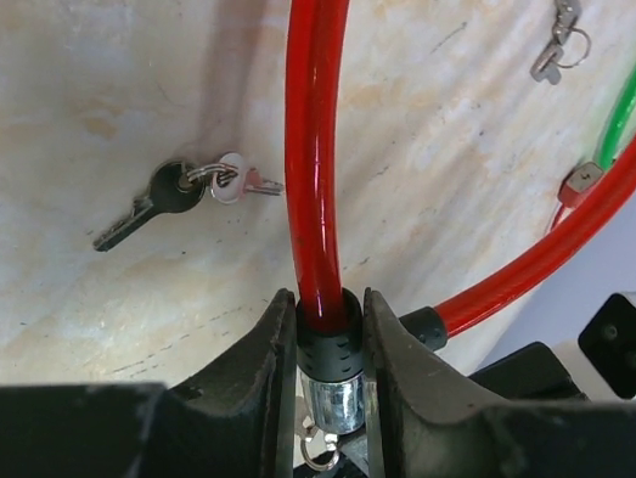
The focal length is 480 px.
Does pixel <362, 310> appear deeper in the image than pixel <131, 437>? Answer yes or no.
yes

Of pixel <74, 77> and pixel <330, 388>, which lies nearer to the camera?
pixel <74, 77>

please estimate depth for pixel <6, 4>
3.1 in

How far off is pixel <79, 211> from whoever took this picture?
4.4 in

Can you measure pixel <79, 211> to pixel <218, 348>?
3.6 in

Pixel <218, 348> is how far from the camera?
7.4 in

